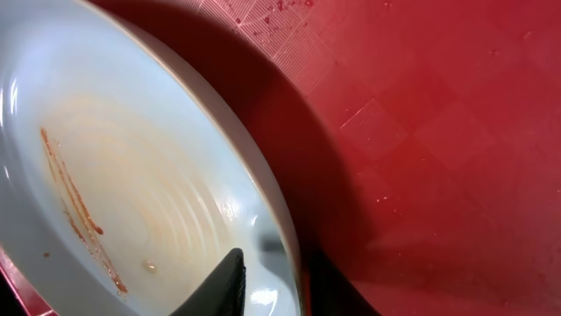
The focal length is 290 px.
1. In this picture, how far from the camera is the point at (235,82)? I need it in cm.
8.1
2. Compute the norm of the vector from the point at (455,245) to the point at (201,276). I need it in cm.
9.6
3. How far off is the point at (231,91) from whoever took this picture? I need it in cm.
8.3
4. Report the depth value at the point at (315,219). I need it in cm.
8.8
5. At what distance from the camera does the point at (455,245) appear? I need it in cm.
7.4
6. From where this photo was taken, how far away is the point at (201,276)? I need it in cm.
12.0
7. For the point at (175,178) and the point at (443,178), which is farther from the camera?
point at (175,178)
